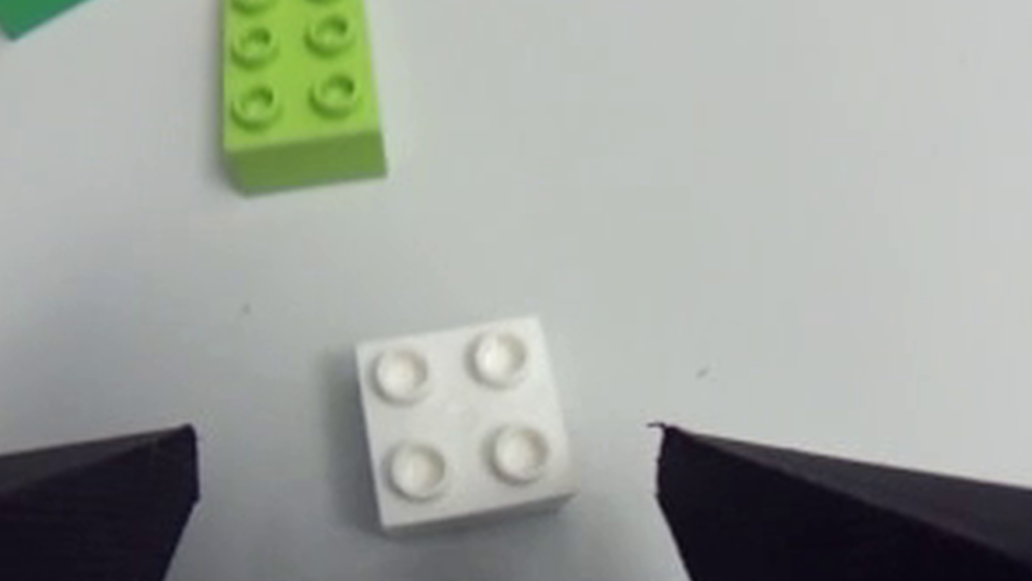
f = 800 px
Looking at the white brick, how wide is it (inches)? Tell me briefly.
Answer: Close to 1.2 inches.
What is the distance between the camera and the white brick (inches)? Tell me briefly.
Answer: The depth is 4.9 inches.
